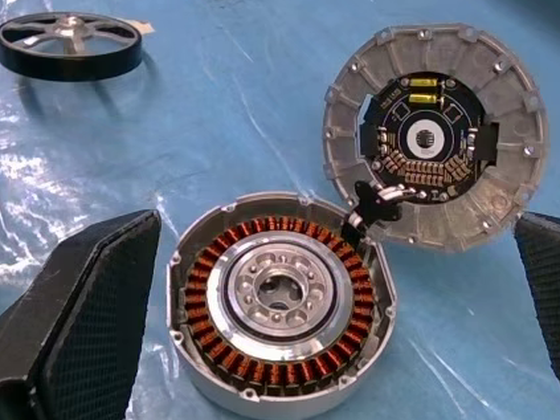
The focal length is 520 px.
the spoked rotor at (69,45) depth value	30.1 centimeters.
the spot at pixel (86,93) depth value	31.3 centimeters.
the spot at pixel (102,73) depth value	29.4 centimeters.
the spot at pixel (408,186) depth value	22.5 centimeters.
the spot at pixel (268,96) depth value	32.1 centimeters.
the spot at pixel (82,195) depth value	26.2 centimeters.
